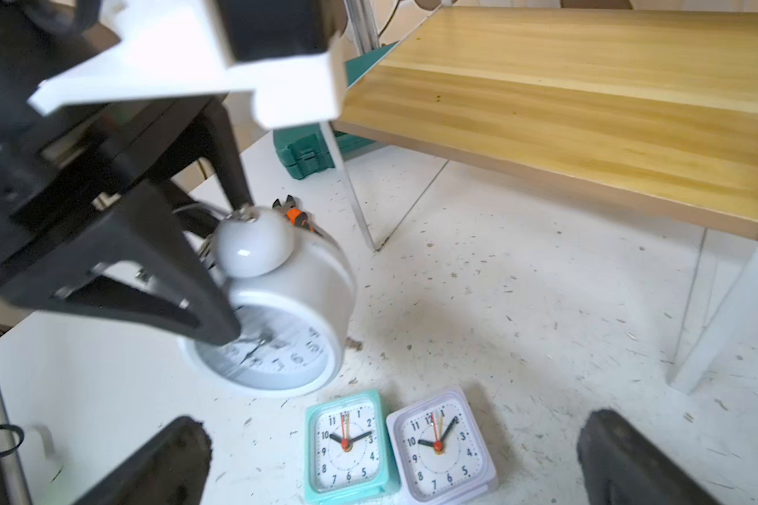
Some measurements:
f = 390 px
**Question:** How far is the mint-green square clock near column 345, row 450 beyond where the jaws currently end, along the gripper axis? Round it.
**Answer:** About 12 cm, forward only.

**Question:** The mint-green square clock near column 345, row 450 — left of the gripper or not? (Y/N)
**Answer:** Y

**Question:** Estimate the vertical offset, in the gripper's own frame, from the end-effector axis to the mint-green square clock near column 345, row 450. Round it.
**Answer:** Should be 17 cm down.

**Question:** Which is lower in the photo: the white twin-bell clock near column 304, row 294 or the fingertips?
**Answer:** The fingertips are lower in the photo.

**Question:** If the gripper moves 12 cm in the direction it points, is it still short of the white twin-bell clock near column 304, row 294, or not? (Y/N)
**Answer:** N

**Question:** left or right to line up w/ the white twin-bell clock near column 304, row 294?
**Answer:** Left, I think.

